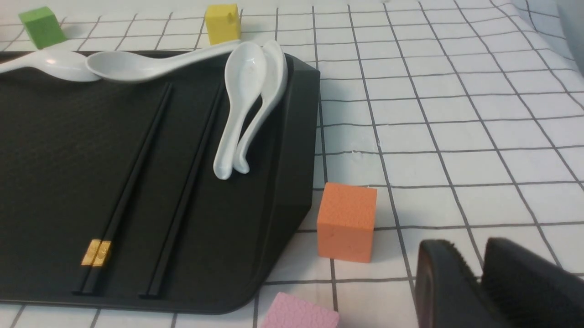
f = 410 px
Prompt: If the green cube located at (39,19) and the pink block located at (293,313) exchange spots in this image, where does the green cube located at (39,19) sit relative to the pink block located at (293,313), right or left?
A) left
B) right
Response: B) right

Prompt: If the green cube located at (39,19) stays put and the pink block located at (293,313) is nudged sideways toward it, is the pink block located at (293,313) nudged left or right?
A) right
B) left
Response: B) left

Prompt: Turn this picture through a half turn: is the black tray located at (118,164) then on the right or left of it?
A) right
B) left
Response: A) right

Prompt: If things can only be pushed rightward in the camera's view, which of the orange cube located at (345,221) or the white spoon located at (246,60) should be pushed to widen the gap between them?
A) the white spoon
B) the orange cube
Response: B) the orange cube

